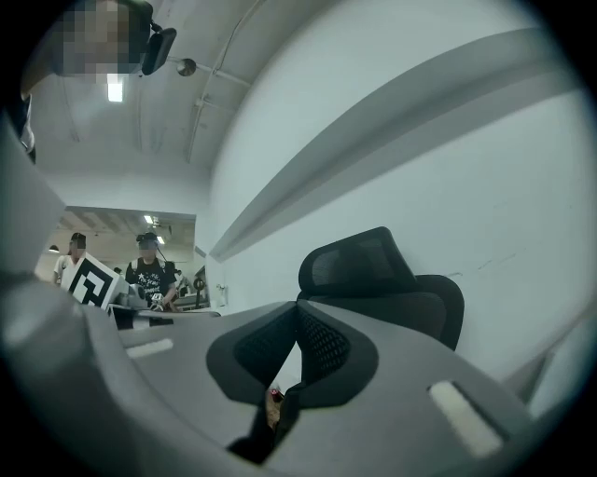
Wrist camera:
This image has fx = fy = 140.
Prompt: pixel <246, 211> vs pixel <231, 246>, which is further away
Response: Probably pixel <231, 246>.

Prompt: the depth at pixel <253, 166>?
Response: Looks like 0.730m.

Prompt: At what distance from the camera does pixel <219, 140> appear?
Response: 1.765m or so.

